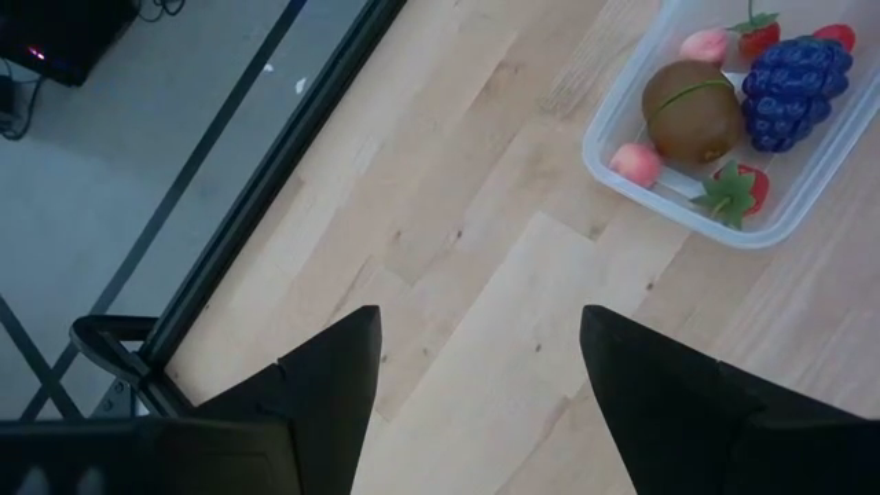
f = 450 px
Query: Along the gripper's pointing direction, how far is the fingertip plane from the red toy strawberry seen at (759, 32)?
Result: About 20.7 centimeters.
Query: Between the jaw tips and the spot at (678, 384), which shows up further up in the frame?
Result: The jaw tips.
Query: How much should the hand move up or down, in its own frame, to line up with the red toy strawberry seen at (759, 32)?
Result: 9.0 centimeters up.
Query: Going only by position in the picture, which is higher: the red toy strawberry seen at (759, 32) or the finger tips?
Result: The red toy strawberry seen at (759, 32).
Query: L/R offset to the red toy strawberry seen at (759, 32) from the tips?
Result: 18.5 centimeters right.
